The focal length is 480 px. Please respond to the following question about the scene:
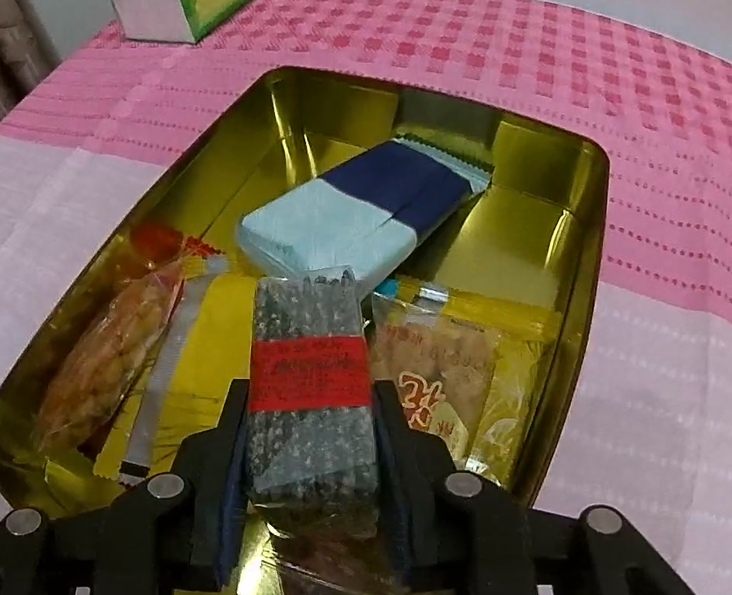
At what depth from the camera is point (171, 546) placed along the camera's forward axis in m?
0.07

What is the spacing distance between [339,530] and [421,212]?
0.434ft

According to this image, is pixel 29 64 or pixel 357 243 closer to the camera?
pixel 357 243

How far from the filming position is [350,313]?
4.39 inches

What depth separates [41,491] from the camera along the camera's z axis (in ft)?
0.49

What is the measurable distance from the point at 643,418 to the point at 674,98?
0.25m

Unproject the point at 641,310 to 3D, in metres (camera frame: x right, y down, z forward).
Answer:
(0.129, 0.008, 0.198)

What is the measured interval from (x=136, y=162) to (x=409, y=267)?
18.8 cm

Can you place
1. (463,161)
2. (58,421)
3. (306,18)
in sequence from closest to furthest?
(58,421) → (463,161) → (306,18)

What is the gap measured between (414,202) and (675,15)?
35.4 cm

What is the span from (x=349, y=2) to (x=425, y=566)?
1.383ft

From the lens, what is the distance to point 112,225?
0.24m

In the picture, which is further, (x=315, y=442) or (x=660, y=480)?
(x=660, y=480)

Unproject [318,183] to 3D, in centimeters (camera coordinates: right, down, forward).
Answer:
(-1.9, -4.7, 19.5)

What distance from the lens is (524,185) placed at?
8.83 inches

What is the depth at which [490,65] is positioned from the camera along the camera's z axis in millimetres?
299

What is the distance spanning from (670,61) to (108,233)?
1.431 ft

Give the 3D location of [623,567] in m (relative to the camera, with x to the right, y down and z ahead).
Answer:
(0.042, 0.042, 0.059)

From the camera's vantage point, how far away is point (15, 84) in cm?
61.9

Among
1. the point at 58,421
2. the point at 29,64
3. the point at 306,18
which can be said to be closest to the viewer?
the point at 58,421

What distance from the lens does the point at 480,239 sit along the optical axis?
0.22 metres

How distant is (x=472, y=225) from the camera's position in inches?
8.86

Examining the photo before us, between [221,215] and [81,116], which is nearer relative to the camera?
[221,215]
